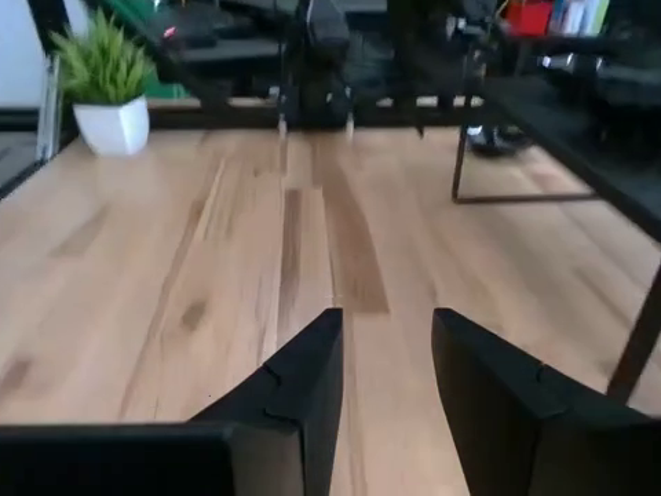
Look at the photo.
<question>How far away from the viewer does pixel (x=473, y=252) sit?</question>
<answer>42.7 centimeters</answer>
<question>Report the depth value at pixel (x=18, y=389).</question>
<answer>29.6 centimeters</answer>
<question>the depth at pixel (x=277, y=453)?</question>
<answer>4.8 centimeters</answer>
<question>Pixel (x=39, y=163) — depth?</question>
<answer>59.9 centimeters</answer>
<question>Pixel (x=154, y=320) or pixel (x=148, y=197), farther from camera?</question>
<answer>Pixel (x=148, y=197)</answer>
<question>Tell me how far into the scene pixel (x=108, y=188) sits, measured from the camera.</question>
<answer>54.5 centimeters</answer>
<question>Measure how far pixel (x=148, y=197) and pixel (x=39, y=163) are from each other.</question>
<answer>19.0 centimeters</answer>
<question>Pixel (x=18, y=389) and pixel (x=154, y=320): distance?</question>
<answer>9.2 centimeters</answer>
